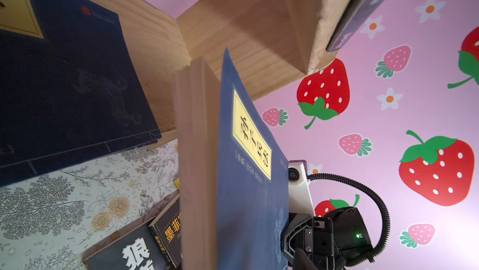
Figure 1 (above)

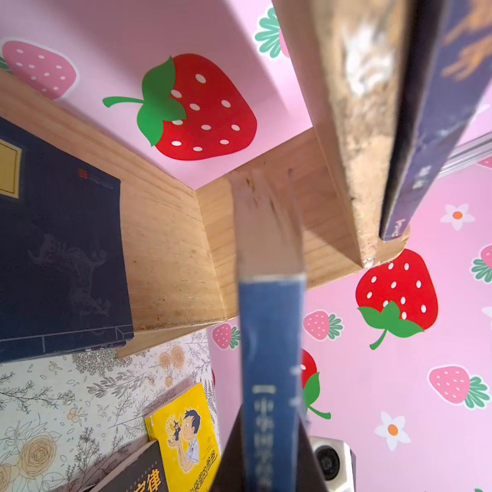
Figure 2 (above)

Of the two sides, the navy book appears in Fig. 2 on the left.
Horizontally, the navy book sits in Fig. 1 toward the left.
